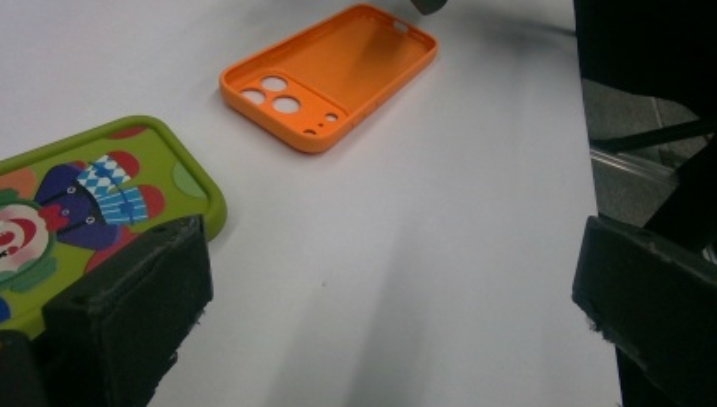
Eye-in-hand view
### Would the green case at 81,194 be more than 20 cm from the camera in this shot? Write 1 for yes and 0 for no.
0

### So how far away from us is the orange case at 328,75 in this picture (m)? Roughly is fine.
0.24 m

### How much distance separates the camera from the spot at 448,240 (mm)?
184 mm

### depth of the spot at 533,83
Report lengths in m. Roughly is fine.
0.28 m

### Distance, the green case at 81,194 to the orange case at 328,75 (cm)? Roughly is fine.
15 cm

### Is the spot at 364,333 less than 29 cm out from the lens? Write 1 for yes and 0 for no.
1

